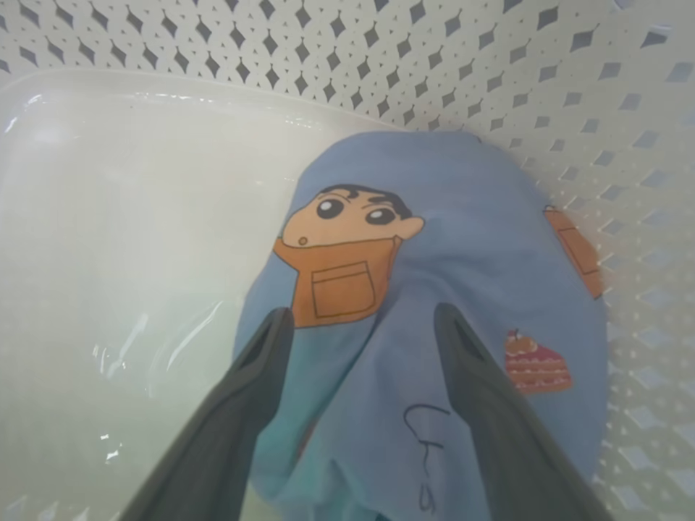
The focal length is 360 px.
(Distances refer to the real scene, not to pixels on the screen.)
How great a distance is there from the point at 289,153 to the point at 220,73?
0.156 feet

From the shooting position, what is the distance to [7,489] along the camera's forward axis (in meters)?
0.154

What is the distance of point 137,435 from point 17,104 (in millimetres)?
168

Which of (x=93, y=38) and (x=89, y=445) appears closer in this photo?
(x=93, y=38)

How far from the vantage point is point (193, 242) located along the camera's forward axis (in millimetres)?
185

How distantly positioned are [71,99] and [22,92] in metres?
0.021

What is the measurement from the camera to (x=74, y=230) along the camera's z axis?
177mm

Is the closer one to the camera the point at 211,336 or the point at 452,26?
the point at 452,26

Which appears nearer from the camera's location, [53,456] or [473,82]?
[473,82]

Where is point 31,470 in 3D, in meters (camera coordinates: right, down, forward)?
(-0.142, 0.095, 0.162)

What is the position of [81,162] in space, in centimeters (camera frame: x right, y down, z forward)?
(-12.9, -4.8, 17.6)

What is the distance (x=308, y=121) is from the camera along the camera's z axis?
18.2 cm

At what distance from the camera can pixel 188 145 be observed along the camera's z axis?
0.182 m

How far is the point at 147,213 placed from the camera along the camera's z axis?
0.597ft

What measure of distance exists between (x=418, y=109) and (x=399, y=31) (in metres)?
0.037

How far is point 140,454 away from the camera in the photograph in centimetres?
17.5

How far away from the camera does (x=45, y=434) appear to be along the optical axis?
17.0cm

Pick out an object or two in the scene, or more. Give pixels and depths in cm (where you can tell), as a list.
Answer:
- clothes [476, 238]
- basket [418, 58]: 13.5 cm
